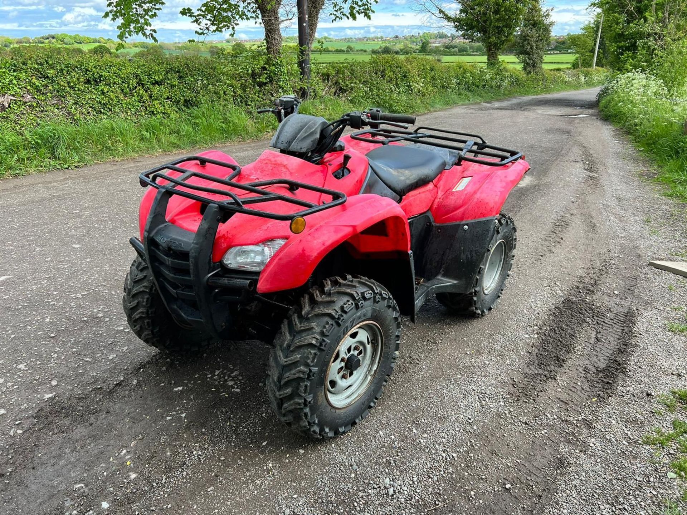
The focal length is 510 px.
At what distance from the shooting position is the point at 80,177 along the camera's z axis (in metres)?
7.40

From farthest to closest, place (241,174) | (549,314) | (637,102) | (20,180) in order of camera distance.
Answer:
(637,102)
(20,180)
(549,314)
(241,174)

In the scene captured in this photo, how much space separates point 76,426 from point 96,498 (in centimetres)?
57

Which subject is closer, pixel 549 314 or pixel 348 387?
pixel 348 387

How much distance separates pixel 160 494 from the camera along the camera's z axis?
91.4 inches

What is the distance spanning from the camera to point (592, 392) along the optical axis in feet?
10.0

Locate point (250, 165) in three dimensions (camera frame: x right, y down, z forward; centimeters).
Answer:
(-52, -52, 285)

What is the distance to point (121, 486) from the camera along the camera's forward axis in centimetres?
235

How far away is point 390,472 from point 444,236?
154cm

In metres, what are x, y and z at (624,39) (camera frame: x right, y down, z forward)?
(11.41, -8.87, 20.56)

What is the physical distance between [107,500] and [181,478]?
1.05 ft

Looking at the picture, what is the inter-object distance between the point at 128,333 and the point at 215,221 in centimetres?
185

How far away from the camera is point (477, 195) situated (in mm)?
3344

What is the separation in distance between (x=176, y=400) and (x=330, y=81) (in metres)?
11.8

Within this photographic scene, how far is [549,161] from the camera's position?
30.9 feet

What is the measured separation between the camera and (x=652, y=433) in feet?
8.92

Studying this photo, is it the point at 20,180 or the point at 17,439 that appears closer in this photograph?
the point at 17,439

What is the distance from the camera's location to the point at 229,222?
237 cm

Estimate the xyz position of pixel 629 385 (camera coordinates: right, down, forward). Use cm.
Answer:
(177, 79, 313)

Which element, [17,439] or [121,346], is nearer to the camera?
[17,439]

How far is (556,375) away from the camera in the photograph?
3.22 metres

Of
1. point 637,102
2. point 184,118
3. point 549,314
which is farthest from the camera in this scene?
point 637,102

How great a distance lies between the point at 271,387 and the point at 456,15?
27117 millimetres
